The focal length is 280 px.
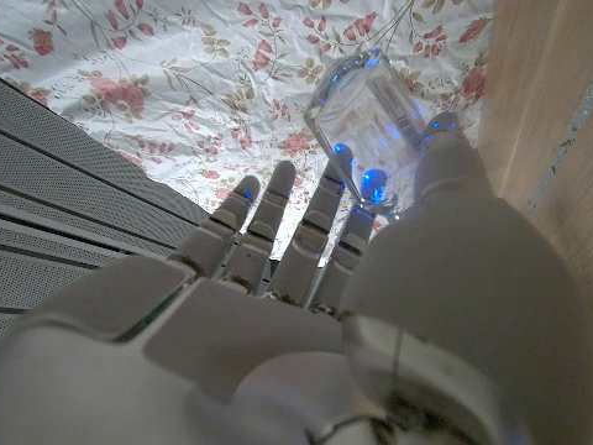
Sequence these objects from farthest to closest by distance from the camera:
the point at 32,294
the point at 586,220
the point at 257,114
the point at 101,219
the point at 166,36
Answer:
1. the point at 101,219
2. the point at 32,294
3. the point at 257,114
4. the point at 166,36
5. the point at 586,220

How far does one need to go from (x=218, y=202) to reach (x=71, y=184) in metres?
0.829

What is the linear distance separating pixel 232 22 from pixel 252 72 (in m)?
0.086

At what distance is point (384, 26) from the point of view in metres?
0.457

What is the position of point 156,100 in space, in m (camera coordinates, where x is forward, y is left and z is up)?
(0.572, 0.280, 0.224)

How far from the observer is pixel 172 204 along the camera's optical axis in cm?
162.9

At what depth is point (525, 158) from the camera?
45.4cm

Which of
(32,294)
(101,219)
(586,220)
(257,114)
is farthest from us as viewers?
(101,219)

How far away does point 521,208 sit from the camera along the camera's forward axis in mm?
517

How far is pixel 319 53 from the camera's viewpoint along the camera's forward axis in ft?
1.636

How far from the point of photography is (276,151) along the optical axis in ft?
2.168

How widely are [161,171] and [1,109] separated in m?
0.911

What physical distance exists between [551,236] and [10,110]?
5.649 ft

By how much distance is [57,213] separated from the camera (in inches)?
46.45

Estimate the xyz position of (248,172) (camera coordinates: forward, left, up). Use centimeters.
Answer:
(76.4, 12.9, 12.5)

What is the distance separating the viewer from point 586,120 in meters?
0.286

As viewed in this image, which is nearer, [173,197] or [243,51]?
[243,51]

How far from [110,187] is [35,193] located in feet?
0.914

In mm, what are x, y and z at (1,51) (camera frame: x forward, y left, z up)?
(495, 498, 266)

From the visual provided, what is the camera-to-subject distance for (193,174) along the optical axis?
76.9cm

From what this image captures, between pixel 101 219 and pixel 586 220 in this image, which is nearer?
pixel 586 220

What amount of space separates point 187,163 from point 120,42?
10.36 inches

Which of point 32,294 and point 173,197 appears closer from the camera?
point 32,294
